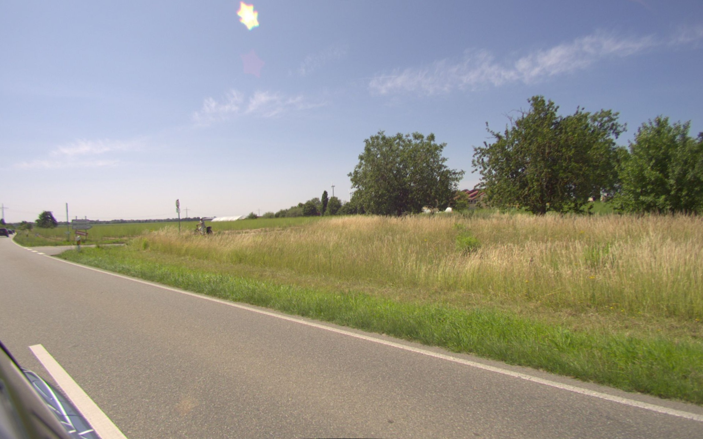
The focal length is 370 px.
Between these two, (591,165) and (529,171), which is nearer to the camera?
(591,165)

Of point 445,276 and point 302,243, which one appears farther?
point 302,243

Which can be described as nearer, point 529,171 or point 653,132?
point 653,132

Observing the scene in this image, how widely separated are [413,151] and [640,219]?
719 inches

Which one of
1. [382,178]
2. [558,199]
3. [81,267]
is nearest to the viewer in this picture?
[81,267]

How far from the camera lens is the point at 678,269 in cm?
624

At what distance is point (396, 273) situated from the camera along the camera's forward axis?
9.79 metres

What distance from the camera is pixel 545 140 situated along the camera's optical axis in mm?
20498

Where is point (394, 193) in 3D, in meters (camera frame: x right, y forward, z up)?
(3.87, 29.33, 1.94)

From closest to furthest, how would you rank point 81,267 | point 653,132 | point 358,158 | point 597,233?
point 597,233 < point 81,267 < point 653,132 < point 358,158

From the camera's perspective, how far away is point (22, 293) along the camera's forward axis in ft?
27.3

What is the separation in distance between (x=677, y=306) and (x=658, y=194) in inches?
563

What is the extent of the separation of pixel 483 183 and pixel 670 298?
20.3m

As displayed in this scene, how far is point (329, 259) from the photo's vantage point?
12.0 meters

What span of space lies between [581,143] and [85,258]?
89.8 feet

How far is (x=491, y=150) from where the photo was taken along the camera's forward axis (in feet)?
77.9

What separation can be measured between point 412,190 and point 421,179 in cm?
118

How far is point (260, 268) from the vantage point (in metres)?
12.5

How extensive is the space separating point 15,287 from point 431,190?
1019 inches

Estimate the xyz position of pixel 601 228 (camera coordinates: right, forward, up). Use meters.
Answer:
(9.19, 13.15, -0.34)

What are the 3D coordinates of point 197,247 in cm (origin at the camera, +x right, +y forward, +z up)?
(-686, 1694, -134)

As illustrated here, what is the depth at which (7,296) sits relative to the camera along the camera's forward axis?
7.99 metres

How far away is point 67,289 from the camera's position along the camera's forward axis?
8684 mm
